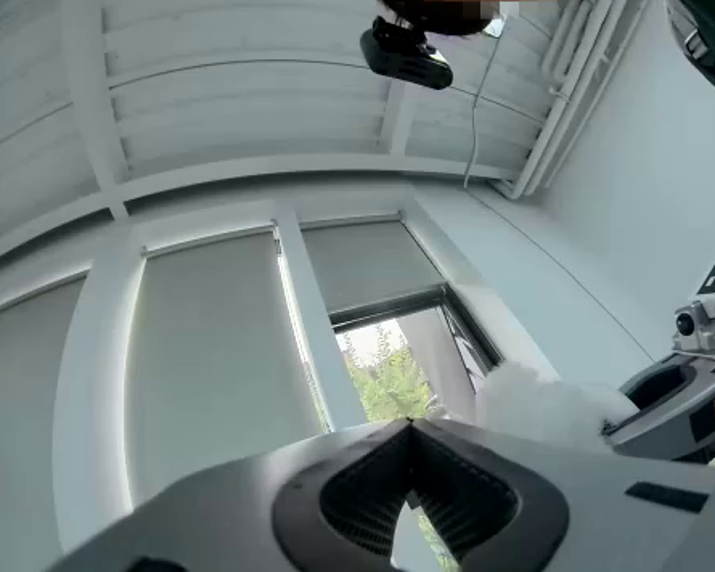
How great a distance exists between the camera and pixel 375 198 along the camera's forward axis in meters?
1.56

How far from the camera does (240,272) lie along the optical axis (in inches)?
47.72

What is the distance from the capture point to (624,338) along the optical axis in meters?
0.87

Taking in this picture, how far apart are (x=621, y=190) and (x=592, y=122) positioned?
747mm

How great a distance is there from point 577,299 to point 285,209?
1748 mm

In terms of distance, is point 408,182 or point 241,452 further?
point 408,182

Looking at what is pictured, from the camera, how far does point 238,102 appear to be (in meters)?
1.15

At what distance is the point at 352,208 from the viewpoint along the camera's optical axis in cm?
155.8

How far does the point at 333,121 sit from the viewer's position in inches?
55.09

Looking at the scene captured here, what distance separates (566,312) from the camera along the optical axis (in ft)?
3.18

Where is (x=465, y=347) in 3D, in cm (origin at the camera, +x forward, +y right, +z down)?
(122.7, 59.2, 34.5)

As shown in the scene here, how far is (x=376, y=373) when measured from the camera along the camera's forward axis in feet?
5.14

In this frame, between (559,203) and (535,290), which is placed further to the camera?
(559,203)

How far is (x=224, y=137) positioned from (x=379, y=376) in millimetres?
1759

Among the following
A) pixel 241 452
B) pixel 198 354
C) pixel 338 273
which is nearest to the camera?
pixel 241 452

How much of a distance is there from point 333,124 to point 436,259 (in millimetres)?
1074

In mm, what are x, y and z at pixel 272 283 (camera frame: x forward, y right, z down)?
(1177, -412, -14)

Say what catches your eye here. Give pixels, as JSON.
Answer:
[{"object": "duster", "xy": [550, 402]}]
